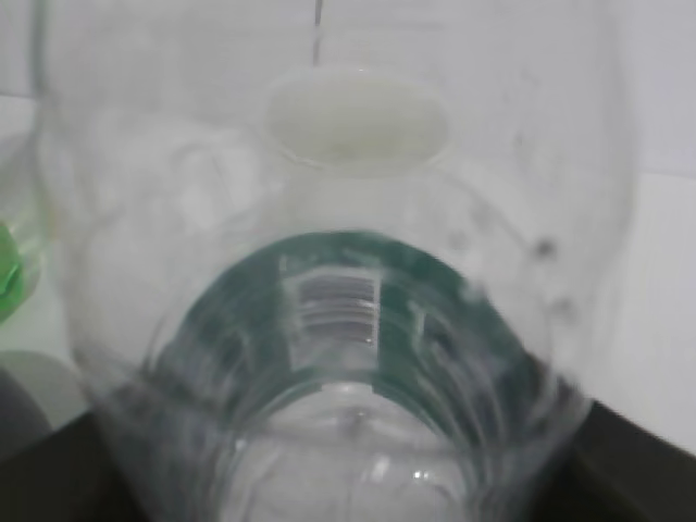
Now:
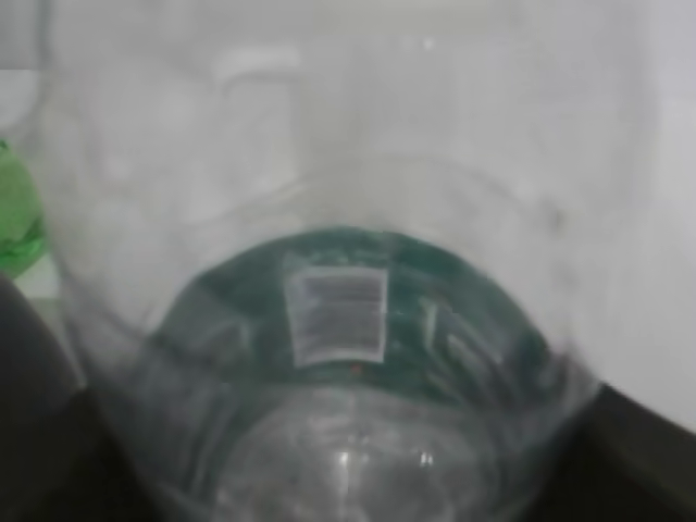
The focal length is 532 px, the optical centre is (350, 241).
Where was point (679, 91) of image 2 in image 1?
[593, 162]
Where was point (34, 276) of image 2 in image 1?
[15, 330]
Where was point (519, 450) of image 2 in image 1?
on the gripper
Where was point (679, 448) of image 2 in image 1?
on the gripper
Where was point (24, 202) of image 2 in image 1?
[7, 264]
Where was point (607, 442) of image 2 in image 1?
on the gripper
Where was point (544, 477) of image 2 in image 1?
on the gripper
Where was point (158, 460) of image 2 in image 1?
on the gripper
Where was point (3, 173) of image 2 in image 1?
out of view
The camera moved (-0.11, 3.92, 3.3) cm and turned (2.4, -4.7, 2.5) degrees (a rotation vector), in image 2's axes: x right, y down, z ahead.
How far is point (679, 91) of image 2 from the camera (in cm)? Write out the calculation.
In image 1: (593, 162)
Lens distortion: small
Corrected for the turn = (593, 162) rotated by (-2.4, 4.7, -2.5) degrees = (643, 170)
Disparity in y = 170 - 91 = 79 px
Pixels from centre = 170 - 241 = -71 px
Depth = (focal length · move down - pixels from centre · move ahead) / disparity = (532 · 3.92 - (-71) · 3.3) / 79 = (2085.44 - (-234.3)) / 79 = 2319.74 / 79 = 29.4 cm
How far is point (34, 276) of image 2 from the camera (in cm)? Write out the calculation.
In image 1: (15, 330)
Lens distortion: small
Corrected for the turn = (15, 330) rotated by (-2.4, 4.7, -2.5) degrees = (75, 362)
Disparity in y = 362 - 276 = 86 px
Pixels from centre = 362 - 241 = 121 px
Depth = (focal length · move down - pixels from centre · move ahead) / disparity = (532 · 3.92 - 121 · 3.3) / 86 = (2085.44 - 399.3) / 86 = 1686.14 / 86 = 19.6 cm
